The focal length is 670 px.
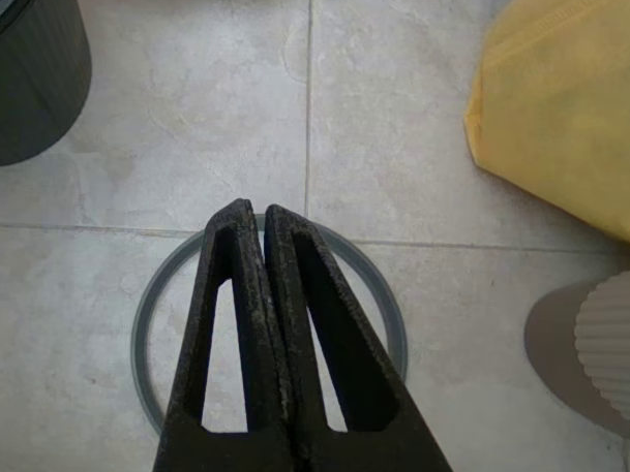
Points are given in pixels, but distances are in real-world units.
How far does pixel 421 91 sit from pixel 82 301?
39.5 centimetres

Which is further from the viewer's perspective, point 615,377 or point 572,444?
point 572,444

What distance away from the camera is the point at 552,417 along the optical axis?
2.177ft

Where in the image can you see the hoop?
(141,343)

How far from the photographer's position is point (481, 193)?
685 mm

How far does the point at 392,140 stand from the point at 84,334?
1.168 feet

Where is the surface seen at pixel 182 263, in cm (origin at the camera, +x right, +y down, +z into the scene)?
(-13.0, 2.7, 62.7)

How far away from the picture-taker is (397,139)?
679 millimetres

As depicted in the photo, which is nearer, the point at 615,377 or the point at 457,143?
the point at 615,377

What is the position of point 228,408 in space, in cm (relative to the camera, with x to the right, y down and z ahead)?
(-8.4, 16.2, 61.2)

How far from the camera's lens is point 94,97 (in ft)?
2.102

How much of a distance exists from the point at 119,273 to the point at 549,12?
0.435m

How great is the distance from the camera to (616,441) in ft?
2.201

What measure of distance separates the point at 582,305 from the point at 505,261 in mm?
104

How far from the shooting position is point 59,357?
1.951 ft

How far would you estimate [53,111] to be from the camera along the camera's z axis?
556mm

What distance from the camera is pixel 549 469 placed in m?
0.655
